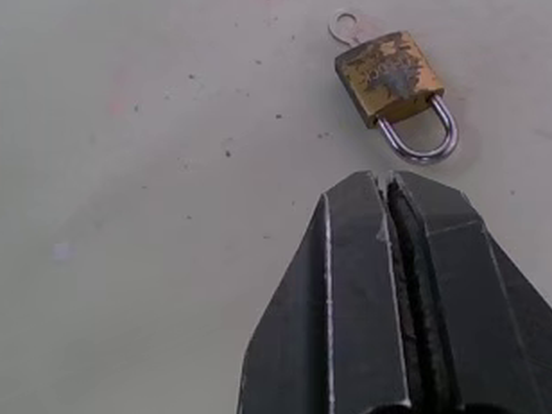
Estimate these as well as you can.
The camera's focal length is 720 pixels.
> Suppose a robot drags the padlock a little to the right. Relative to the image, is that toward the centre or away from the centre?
away from the centre
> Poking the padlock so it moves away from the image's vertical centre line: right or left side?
left
